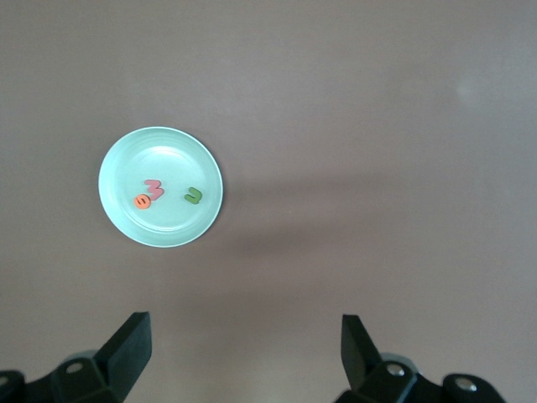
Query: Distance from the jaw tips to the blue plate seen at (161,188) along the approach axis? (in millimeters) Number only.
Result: 390
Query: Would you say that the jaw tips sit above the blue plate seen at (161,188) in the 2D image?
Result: no
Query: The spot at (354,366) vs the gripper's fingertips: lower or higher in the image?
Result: lower
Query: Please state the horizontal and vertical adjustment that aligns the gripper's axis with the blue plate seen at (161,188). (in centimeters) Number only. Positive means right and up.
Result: (-16.9, 3.9)
